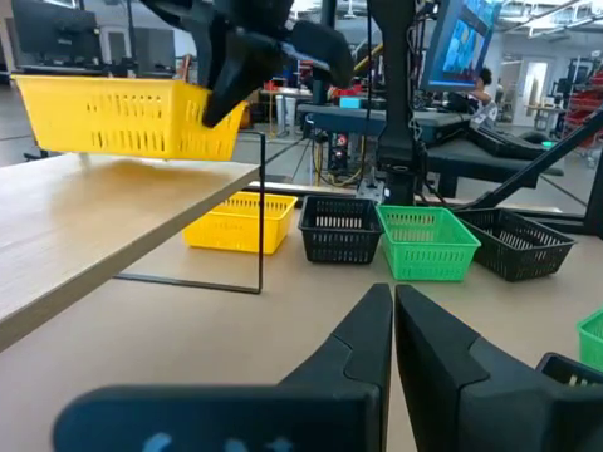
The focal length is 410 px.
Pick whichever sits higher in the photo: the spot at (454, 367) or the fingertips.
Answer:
In the photo, the fingertips appear higher than the spot at (454, 367).
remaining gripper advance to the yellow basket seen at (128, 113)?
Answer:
It's 10 in.
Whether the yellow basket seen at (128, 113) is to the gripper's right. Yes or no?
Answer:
no
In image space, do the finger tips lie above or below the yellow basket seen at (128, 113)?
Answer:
In the photo, the finger tips are below the yellow basket seen at (128, 113).
